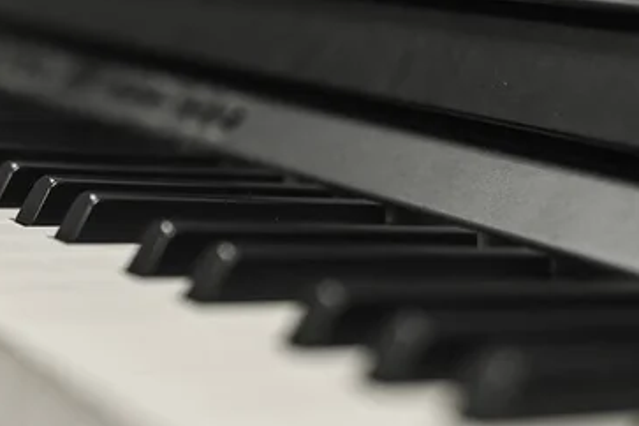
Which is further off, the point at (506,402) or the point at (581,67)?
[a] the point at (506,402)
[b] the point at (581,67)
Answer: b
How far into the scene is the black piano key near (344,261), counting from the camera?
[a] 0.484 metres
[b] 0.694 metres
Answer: a
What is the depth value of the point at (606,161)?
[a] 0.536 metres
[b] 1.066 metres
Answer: a
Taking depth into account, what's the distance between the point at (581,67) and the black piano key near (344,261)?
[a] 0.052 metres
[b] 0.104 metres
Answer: b
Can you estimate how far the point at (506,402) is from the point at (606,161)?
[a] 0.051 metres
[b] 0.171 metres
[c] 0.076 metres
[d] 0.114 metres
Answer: b
